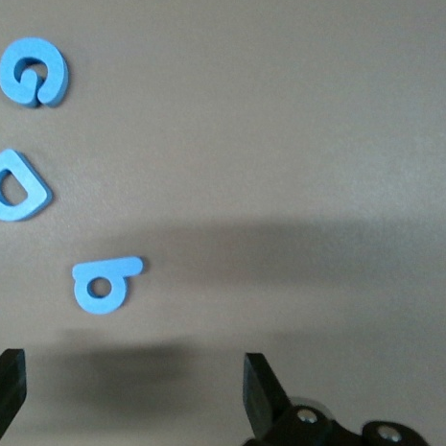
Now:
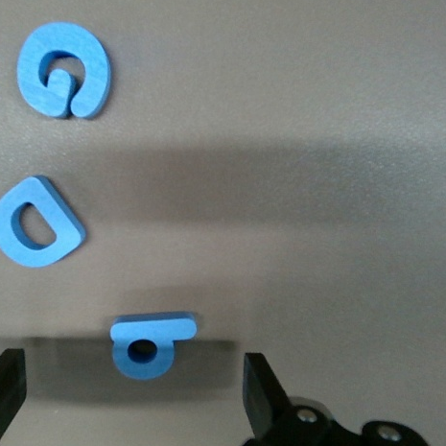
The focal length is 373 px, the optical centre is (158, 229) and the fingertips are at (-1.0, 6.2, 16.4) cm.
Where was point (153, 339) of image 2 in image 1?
[108, 276]
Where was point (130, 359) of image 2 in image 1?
[89, 295]
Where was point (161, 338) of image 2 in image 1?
[114, 275]
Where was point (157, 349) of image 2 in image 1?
[112, 285]
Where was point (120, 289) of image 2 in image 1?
[80, 237]
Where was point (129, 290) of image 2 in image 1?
[88, 238]
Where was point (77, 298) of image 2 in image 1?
[45, 247]
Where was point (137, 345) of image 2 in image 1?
[95, 283]
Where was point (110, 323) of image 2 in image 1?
[72, 265]
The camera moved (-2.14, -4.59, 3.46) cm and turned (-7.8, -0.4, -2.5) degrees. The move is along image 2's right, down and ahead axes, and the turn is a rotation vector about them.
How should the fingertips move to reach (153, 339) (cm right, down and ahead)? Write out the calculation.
Same point in image 1: (108, 276)
Lens distortion: small
Without the rotation = (108, 276) rotated by (7.8, 0.4, 2.5) degrees = (110, 223)
Shift in y = 223 − 339 = -116 px
Pixels from centre = 223 − 229 = -6 px
Depth = (focal length × move down − pixels from centre × move ahead) / shift = (373 × (-4.59) − (-6) × 3.46) / (-116) = (-1712.07 − (-20.76)) / (-116) = -1691.31 / (-116) = 14.6 cm
Right of the camera = (x − centre x) × depth / focal length = (153 − 158) × 14.6 / 373 = -0.2 cm
Down from the camera = (y − centre y) × depth / focal length = (339 − 229) × 14.6 / 373 = 4.3 cm
Offset = (right, down, depth) − fingertips = (-0.2, 4.3, 14.6) − (-1.0, 6.2, 16.4) = (0.8, -1.9, -1.8) cm
Is that point where the fingertips would close? no
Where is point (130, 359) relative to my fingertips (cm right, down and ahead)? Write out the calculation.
Same point in image 1: (89, 295)
Lens distortion: small
Without the rotation = (89, 295) rotated by (7.8, 0.4, 2.5) degrees = (91, 241)
Shift in y = 241 − 359 = -118 px
Pixels from centre = 241 − 229 = 12 px
Depth = (focal length × move down − pixels from centre × move ahead) / shift = (373 × (-4.59) − 12 × 3.46) / (-118) = (-1712.07 − 41.52) / (-118) = -1753.59 / (-118) = 14.9 cm
Right of the camera = (x − centre x) × depth / focal length = (130 − 158) × 14.9 / 373 = -1.1 cm
Down from the camera = (y − centre y) × depth / focal length = (359 − 229) × 14.9 / 373 = 5.2 cm
Offset = (right, down, depth) − fingertips = (-1.1, 5.2, 14.9) − (-1.0, 6.2, 16.4) = (-0.1, -1.0, -1.5) cm
Is that point where the fingertips would close? maybe
